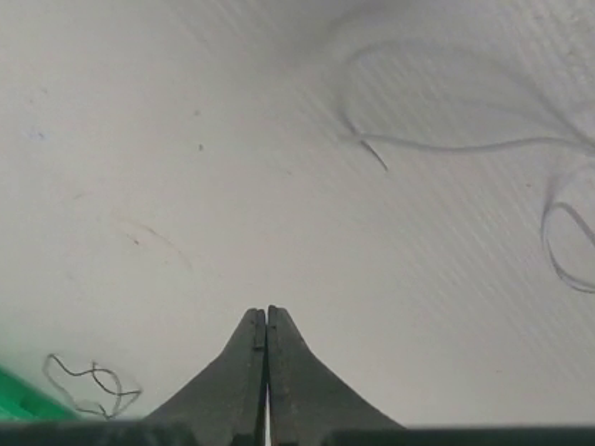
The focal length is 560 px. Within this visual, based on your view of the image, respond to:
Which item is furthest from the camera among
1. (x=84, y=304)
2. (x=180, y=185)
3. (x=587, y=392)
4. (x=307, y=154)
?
(x=84, y=304)

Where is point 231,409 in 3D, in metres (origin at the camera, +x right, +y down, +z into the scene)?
(-0.010, 0.027, 0.080)

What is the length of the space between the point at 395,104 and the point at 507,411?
0.654 feet

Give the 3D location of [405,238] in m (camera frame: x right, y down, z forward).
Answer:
(0.043, 0.006, 0.222)

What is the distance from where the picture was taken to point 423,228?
0.216 metres

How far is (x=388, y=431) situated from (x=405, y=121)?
15.9 centimetres

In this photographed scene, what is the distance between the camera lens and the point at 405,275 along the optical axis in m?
0.239

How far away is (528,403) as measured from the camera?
287 mm

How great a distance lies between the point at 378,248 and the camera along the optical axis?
23.1cm

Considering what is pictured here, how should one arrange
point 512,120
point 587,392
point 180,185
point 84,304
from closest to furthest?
point 512,120 → point 180,185 → point 587,392 → point 84,304

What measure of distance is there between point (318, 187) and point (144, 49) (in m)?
0.080

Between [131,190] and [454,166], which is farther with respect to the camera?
[131,190]

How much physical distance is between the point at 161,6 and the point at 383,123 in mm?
80

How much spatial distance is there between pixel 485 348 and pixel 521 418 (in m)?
0.067

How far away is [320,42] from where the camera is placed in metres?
0.171

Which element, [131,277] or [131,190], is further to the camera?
[131,277]

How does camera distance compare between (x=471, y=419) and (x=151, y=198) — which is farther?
(x=471, y=419)

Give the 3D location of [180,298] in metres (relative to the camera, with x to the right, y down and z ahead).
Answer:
(-0.066, 0.043, 0.309)

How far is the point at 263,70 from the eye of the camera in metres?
0.184

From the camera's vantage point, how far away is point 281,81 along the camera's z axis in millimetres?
185

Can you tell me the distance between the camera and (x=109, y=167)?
0.797ft

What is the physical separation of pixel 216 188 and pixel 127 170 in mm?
41

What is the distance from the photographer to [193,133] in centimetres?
21.3
